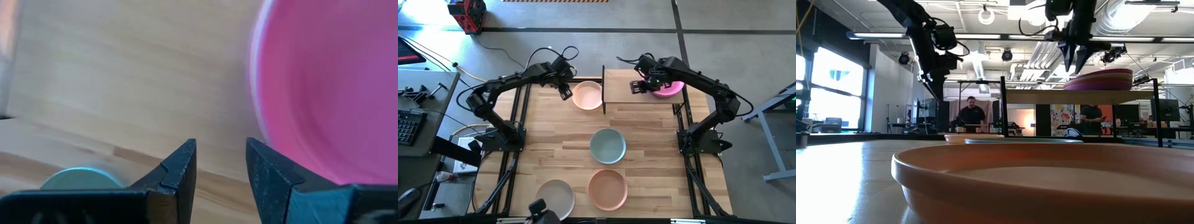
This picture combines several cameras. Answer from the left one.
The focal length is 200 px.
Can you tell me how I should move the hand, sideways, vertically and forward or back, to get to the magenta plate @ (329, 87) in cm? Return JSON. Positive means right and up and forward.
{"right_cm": 8.8, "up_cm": 2.0, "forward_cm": 5.6}
